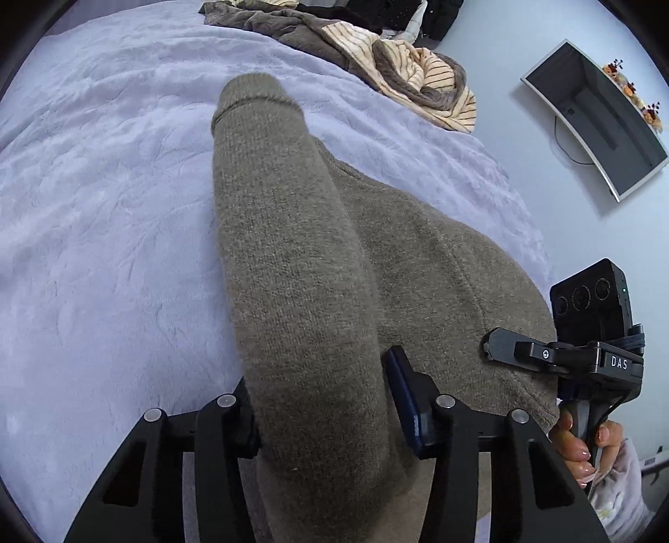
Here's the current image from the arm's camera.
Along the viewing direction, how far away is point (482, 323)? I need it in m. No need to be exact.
0.15 meters

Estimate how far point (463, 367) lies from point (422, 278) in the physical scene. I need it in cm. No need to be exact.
6 centimeters

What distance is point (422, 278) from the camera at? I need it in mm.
160 millimeters

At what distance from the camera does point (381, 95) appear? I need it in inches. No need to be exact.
12 inches

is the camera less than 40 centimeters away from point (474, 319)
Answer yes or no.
yes

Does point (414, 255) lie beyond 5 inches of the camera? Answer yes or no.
yes

